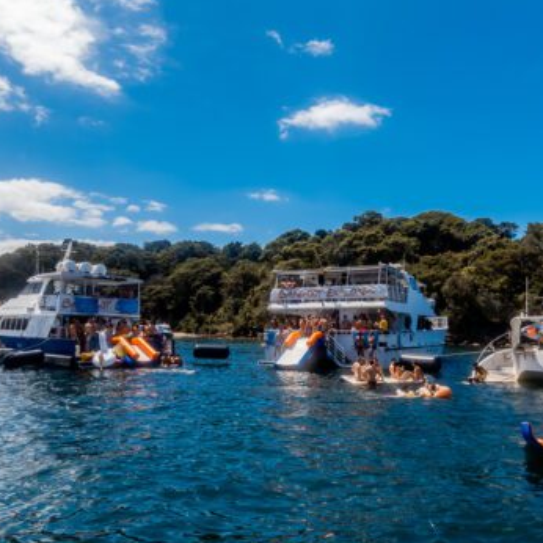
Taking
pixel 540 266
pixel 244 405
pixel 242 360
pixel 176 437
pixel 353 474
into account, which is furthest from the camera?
pixel 540 266

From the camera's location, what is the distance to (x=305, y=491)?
34.6 feet

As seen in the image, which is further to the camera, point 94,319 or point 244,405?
point 94,319

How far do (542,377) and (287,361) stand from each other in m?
13.8

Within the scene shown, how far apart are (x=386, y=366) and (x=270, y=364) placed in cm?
800

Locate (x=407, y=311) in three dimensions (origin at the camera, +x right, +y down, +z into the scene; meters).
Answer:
(9.26, 2.77, 37.98)

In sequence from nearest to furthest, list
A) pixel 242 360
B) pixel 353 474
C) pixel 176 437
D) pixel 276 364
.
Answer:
pixel 353 474, pixel 176 437, pixel 276 364, pixel 242 360

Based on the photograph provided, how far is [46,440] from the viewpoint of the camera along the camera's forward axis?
47.8 ft

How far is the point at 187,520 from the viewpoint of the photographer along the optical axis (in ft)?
29.7

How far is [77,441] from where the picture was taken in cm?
1448

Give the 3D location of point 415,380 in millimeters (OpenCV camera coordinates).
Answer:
(6606, 5027, 25699)

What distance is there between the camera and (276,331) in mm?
36446

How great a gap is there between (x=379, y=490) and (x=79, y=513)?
5.28m

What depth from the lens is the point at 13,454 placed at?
1310 centimetres

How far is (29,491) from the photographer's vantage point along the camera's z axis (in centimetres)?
1042

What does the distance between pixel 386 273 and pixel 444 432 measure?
22.0m

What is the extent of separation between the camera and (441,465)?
12367 millimetres

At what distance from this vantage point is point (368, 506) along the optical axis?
9.66m

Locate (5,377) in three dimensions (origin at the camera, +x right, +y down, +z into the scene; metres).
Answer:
(-13.52, 5.43, 29.09)

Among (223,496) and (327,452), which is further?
(327,452)

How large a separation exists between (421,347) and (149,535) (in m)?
33.1

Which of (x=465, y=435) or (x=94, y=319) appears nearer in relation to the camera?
(x=465, y=435)

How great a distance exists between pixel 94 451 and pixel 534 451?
9961 mm
